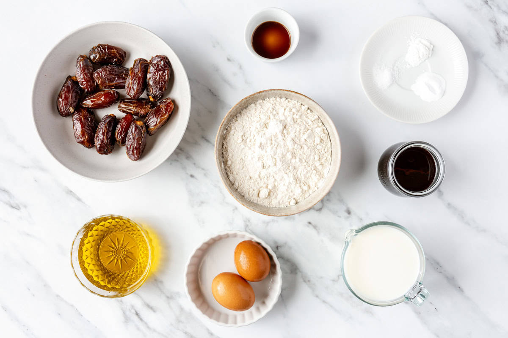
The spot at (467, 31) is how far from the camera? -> That's 0.564 m.
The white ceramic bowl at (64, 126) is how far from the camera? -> That's 0.547 m.
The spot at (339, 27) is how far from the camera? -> That's 0.561 m.
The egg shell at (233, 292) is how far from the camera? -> That's 0.512 m.
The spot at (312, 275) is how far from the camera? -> That's 0.561 m.
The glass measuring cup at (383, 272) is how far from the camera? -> That's 0.520 m.
